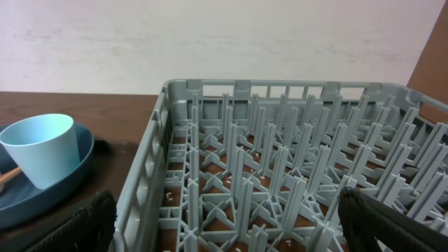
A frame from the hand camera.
Input: Depth to the light blue cup, please. No need to be exact. Don't use digits.
Output: Twenty-seven centimetres
Input: State the lateral offset of the light blue cup with respect to the gripper tips. No need to be exact. Don't use digits.
Output: Twenty-one centimetres to the left
